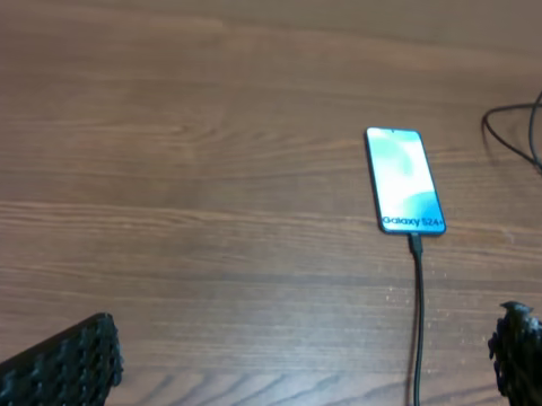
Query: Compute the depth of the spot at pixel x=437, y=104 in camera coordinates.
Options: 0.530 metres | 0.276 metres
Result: 0.530 metres
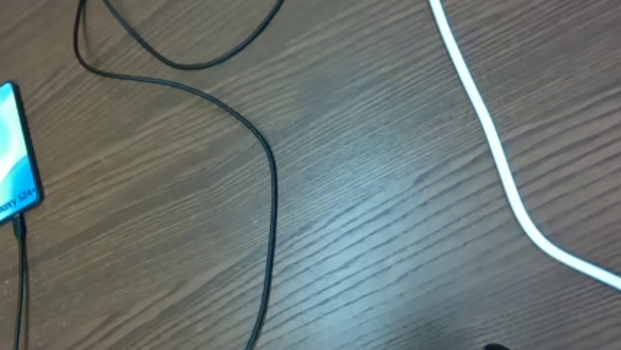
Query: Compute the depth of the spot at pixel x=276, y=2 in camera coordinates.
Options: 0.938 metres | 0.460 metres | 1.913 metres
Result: 0.460 metres
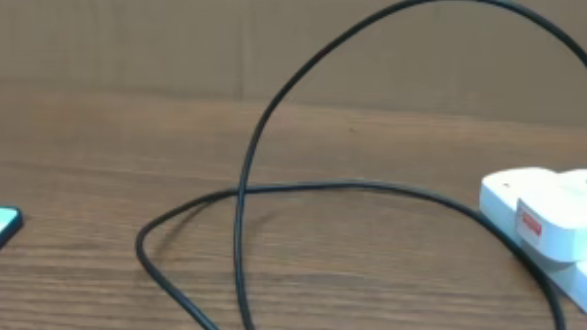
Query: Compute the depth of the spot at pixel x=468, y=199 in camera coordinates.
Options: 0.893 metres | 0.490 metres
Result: 0.490 metres
